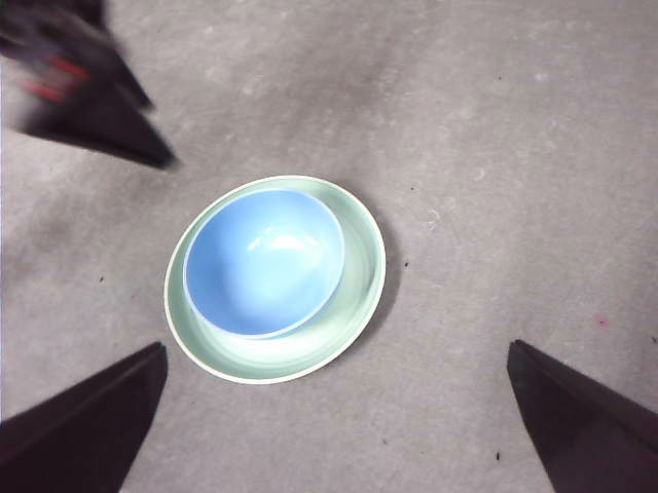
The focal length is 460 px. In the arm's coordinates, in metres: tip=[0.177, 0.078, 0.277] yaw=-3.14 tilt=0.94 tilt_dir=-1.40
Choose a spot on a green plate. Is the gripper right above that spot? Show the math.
Green plate: at (289, 356)
Spot straight below the gripper: (414, 470)
Error right in the picture ≈ -0.098 m
Error up in the picture ≈ 0.087 m
Picture right, in the arm's axes = (cos(yaw), sin(yaw)) = (cos(-3.14), sin(-3.14)) = (-1.000, -0.002)
Picture up, in the arm's axes = (-sin(yaw), cos(yaw)) = (0.002, -1.000)
Move = error right × picture right + error up × picture up = -0.098 × (-1.000, -0.002) + 0.087 × (0.002, -1.000) = (0.098, -0.087) m
New position = tip + move = (0.177, 0.078) + (0.098, -0.087) = (0.275, -0.009) m
Length of the move = √(0.098² + (-0.087)²) = 0.131 m
Lined up (within 0.02 m)? 0.131 ≥ 0.02, so no
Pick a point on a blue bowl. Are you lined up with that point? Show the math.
Blue bowl: at (265, 257)
Spot straight below the gripper: (414, 470)
Error right in the picture ≈ -0.124 m
Error up in the picture ≈ 0.182 m
Picture right, in the arm's axes = (cos(yaw), sin(yaw)) = (cos(-3.14), sin(-3.14)) = (-1.000, -0.002)
Picture up, in the arm's axes = (-sin(yaw), cos(yaw)) = (0.002, -1.000)
Move = error right × picture right + error up × picture up = -0.124 × (-1.000, -0.002) + 0.182 × (0.002, -1.000) = (0.124, -0.182) m
New position = tip + move = (0.177, 0.078) + (0.124, -0.182) = (0.301, -0.104) m
Length of the move = √(0.124² + (-0.182)²) = 0.220 m
Lined up (within 0.02 m)? 0.220 ≥ 0.02, so no
